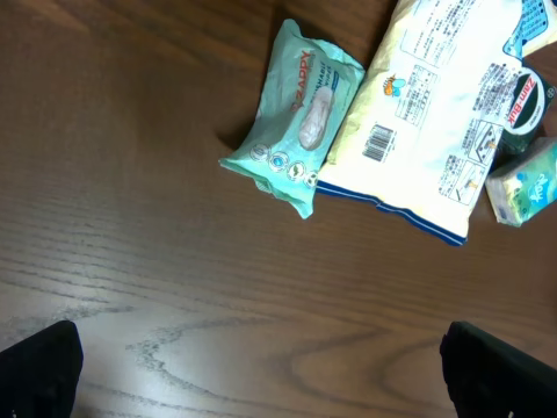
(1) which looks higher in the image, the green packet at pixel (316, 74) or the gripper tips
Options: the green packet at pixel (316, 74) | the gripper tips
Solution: the green packet at pixel (316, 74)
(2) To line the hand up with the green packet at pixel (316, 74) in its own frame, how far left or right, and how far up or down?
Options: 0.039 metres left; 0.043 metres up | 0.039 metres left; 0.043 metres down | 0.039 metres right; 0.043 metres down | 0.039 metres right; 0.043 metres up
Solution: 0.039 metres right; 0.043 metres up
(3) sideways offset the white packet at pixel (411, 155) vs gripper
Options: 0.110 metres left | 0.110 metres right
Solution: 0.110 metres right
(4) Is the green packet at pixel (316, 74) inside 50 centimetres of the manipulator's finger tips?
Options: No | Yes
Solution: Yes
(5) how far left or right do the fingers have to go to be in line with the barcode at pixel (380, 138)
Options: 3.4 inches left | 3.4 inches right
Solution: 3.4 inches right
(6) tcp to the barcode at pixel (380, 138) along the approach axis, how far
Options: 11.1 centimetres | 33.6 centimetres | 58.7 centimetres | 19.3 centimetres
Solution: 19.3 centimetres
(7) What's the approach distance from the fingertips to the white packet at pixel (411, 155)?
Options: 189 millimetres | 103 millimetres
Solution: 189 millimetres
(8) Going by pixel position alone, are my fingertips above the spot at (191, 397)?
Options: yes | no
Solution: yes
